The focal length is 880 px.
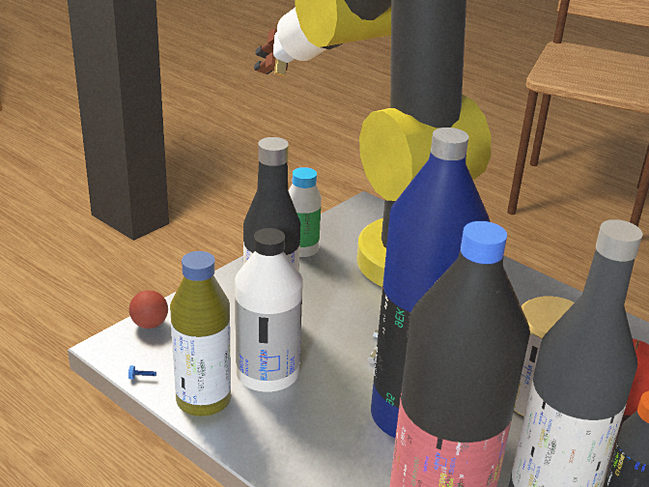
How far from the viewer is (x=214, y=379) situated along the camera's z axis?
0.86m

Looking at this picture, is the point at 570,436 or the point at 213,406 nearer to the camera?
the point at 570,436

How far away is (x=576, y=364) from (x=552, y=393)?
0.116ft

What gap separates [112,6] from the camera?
7.398 feet

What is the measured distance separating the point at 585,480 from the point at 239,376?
14.52 inches

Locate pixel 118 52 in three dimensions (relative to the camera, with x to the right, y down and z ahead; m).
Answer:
(-0.536, -0.496, 2.320)

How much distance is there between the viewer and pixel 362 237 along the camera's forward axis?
1.11m

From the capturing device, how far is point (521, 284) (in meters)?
1.10

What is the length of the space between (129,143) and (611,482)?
1.93 metres

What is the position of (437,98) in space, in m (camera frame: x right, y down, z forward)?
(0.124, -0.160, 0.970)

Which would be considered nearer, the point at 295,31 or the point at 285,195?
the point at 285,195

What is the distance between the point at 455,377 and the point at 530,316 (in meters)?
0.27

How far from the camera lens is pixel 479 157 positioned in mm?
1018

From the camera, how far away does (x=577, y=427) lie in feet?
2.26

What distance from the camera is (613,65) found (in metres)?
2.77

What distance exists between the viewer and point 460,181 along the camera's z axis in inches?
28.99

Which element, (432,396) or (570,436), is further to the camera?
(570,436)
